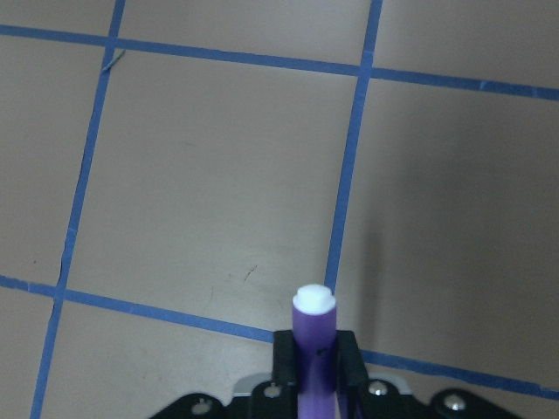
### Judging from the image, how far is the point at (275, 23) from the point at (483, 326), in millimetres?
about 319mm

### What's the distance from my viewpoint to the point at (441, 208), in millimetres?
about 342mm

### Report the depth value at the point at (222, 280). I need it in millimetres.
about 358mm

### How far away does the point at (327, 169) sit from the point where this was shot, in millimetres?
about 356mm

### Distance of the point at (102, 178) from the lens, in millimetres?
about 378mm

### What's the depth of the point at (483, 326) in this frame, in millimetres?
about 331mm

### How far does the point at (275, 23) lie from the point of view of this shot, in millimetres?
about 372mm

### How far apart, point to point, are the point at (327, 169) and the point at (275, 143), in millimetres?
about 53mm

